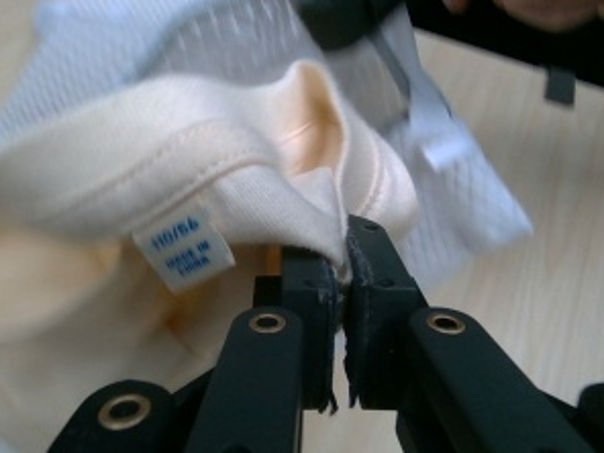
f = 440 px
the cream garment located at (164,172) distance to camera (centimetres) ... 8.9
the surface at (317,309) → the cream garment located at (164,172) length (centimetres) ... 4.2
lens-to-surface at (160,172) distance (centimetres) ... 9.0
viewer distance to the surface at (23,435) (centimetres) ... 15.9
